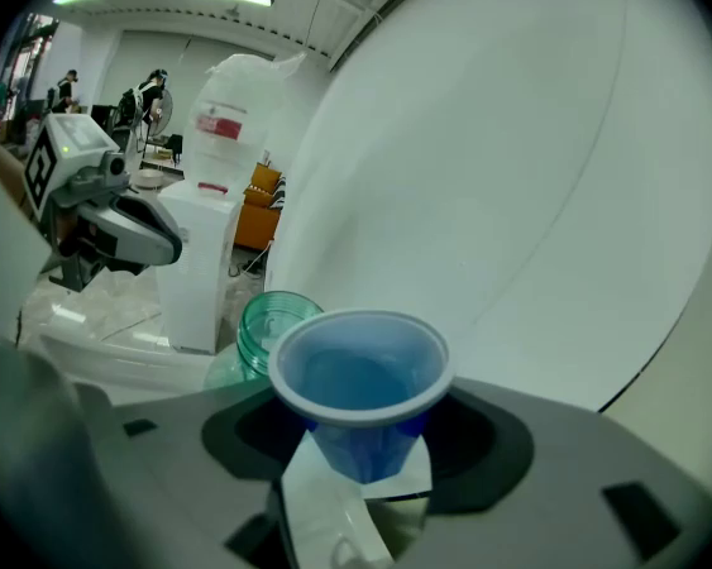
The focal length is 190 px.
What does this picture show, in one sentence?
A close-up wrist-camera view shows a gripper holding a small cup in a bright indoor workspace.
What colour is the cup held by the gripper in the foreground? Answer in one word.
Blue
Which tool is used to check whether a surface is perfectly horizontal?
A spirit level
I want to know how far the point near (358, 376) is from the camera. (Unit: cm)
10.5 cm.
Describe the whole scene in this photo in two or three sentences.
In the foreground, a gripper holds a small open container above a pale surface, with a see-through vessel just behind it. A large smooth white surface fills the right side. In the background on the left are a second gripper device, a white water dispenser and people in dark clothes in a bright room.
